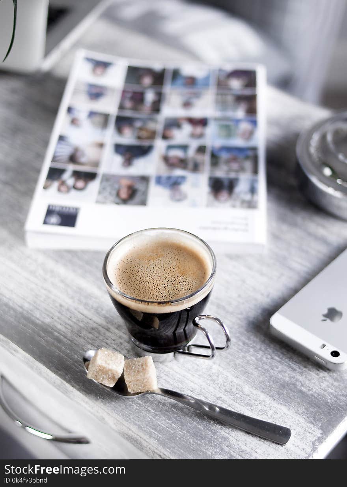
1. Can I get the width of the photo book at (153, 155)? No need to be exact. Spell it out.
Seven inches.
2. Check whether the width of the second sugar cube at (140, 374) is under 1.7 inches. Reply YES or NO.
YES.
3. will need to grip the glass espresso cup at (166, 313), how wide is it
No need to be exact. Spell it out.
Three inches.
